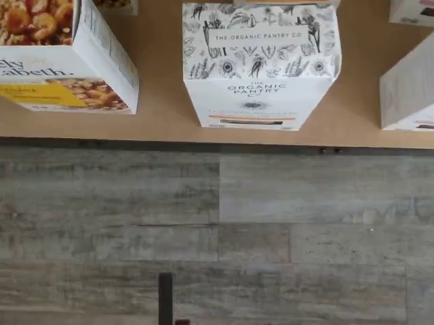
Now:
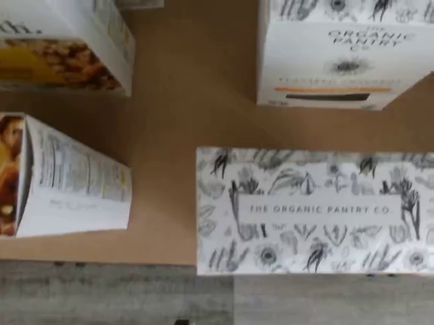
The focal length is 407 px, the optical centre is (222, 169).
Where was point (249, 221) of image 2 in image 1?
[215, 46]
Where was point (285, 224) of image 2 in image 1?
[238, 47]
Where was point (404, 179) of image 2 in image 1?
[310, 15]
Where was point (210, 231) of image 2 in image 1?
[191, 53]
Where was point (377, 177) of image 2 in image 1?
[294, 15]
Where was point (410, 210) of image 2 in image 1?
[313, 34]
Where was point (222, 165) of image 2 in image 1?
[198, 12]
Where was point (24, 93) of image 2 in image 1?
hidden
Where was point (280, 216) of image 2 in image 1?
[234, 42]
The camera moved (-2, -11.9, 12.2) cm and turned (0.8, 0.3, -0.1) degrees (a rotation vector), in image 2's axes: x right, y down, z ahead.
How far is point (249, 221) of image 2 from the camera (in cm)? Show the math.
In image 1: (215, 46)
Lens distortion: small
With the camera's turn undone = (215, 46) rotated by (-0.8, -0.3, 0.1) degrees = (213, 52)
Disparity in y = 52 - 221 = -169 px
Pixels from centre = 52 - 169 = -117 px
Depth = (focal length · move down - pixels from centre · move ahead) / disparity = (407 · (-11.9) - (-117) · 12.2) / (-169) = (-4843.3 - (-1427.4)) / (-169) = -3415.9 / (-169) = 20.2 cm
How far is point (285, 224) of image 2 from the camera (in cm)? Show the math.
In image 1: (238, 47)
Lens distortion: small
With the camera's turn undone = (238, 47) rotated by (-0.8, -0.3, 0.1) degrees = (236, 53)
Disparity in y = 53 - 224 = -171 px
Pixels from centre = 53 - 169 = -116 px
Depth = (focal length · move down - pixels from centre · move ahead) / disparity = (407 · (-11.9) - (-116) · 12.2) / (-171) = (-4843.3 - (-1415.2)) / (-171) = -3428.1 / (-171) = 20.0 cm
